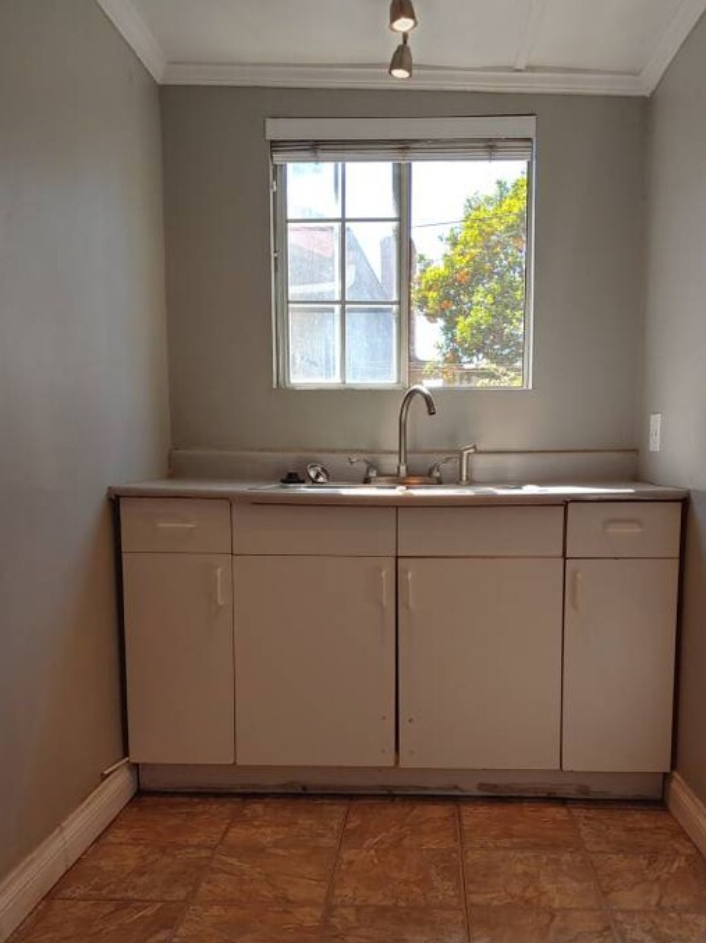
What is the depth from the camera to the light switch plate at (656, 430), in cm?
247.5
